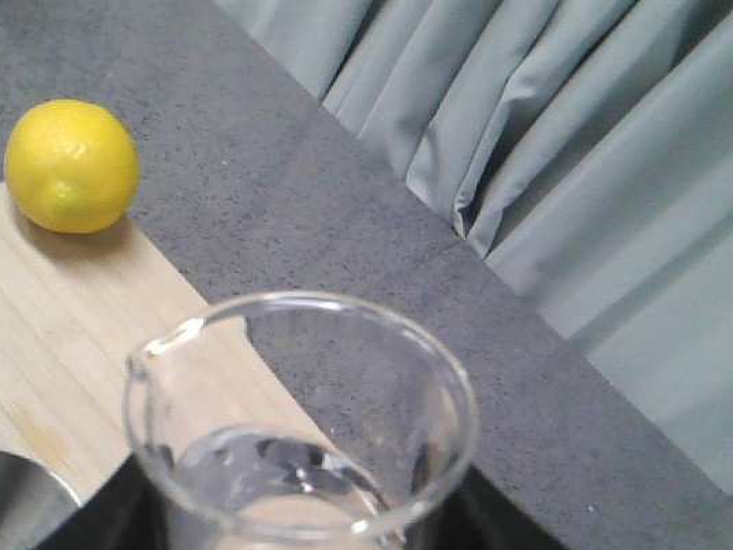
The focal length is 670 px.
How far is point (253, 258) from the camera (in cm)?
46.5
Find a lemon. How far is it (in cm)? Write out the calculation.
Pixel: (70, 153)
Edge pixels: (71, 100), (71, 232)
Apparent span = 232 - 100 = 132 px
Real span ~ 6.6 cm
Depth = focal length * real span / apparent span = 670 * 6.6 / 132 = 33.5 cm
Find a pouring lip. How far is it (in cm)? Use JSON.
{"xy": [434, 491], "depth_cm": 9.9}
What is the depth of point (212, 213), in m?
0.475
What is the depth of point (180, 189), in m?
0.476
